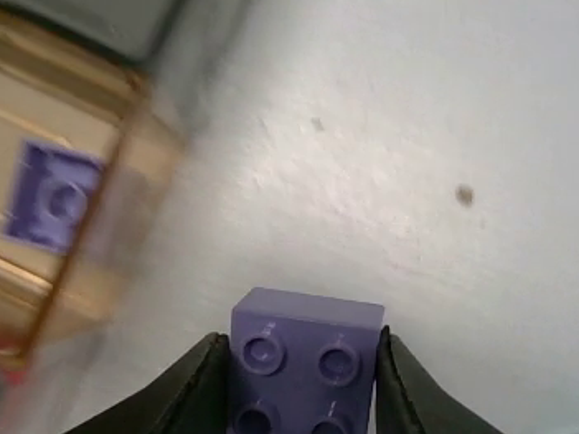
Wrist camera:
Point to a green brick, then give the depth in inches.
not visible

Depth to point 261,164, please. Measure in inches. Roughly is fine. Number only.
9

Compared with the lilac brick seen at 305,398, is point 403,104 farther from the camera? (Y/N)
Y

